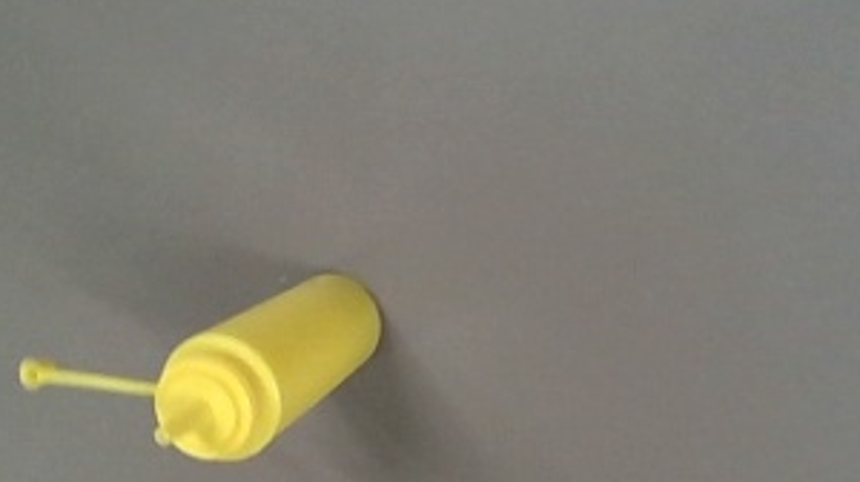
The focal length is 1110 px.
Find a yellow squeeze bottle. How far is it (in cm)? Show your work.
Pixel: (236, 385)
Opposite edges: (197, 335), (232, 459)
Apparent size = sqrt((232 - 197)**2 + (459 - 335)**2) = 129 px
Physical size ~ 4.7 cm
Depth = focal length * physical size / apparent size = 1110 * 4.7 / 129 = 40.4 cm
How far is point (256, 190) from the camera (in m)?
0.526
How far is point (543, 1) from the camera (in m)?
0.468
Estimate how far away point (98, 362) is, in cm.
57.5
